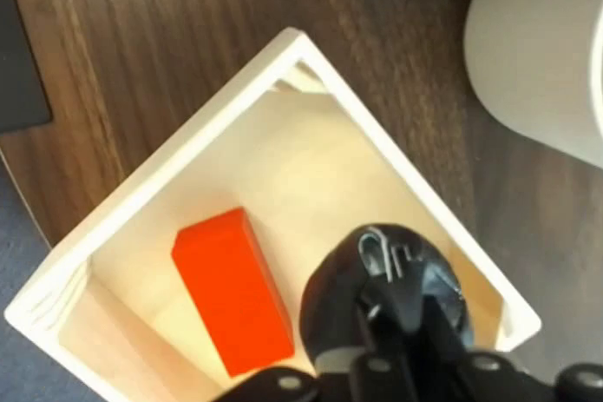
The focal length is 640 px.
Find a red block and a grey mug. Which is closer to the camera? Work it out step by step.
Red block: at (233, 294), depth: about 24.8 cm
Grey mug: at (542, 63), depth: about 17.5 cm
Compare the depths: 17.5 < 24.8
Answer: grey mug
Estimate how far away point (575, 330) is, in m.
0.301
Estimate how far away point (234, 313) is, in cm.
25.0
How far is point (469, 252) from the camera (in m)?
0.211
